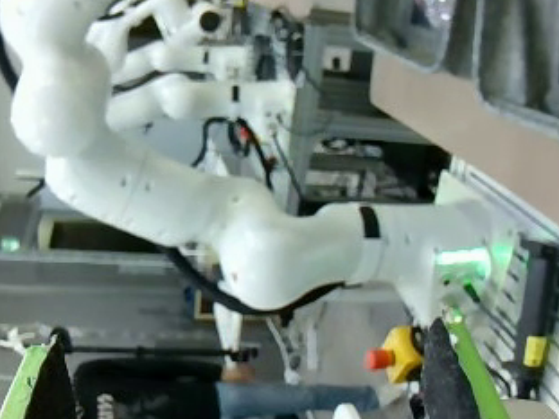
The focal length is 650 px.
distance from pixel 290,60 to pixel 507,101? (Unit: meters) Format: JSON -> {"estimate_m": 1.50}
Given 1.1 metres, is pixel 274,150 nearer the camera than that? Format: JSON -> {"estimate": false}
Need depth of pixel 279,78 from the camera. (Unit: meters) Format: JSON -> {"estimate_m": 2.08}
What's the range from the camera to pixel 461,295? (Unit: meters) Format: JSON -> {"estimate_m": 0.93}
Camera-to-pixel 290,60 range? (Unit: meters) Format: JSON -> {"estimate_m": 2.02}
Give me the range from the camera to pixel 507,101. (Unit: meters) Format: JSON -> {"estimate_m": 0.57}
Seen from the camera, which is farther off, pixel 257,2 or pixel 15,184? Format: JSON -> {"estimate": "pixel 15,184"}
